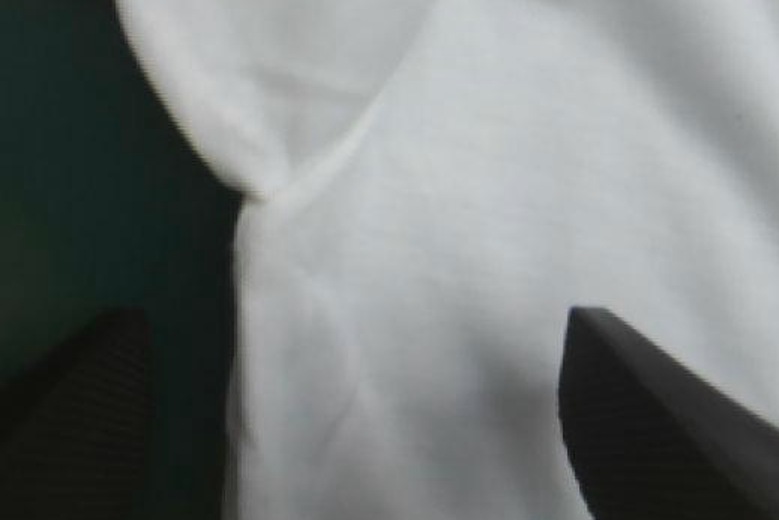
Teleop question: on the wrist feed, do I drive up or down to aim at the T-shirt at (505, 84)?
up
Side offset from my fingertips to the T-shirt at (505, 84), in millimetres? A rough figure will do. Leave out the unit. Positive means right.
+27
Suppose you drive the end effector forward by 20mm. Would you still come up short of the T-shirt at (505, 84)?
yes
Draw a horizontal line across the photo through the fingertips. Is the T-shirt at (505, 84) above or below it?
above
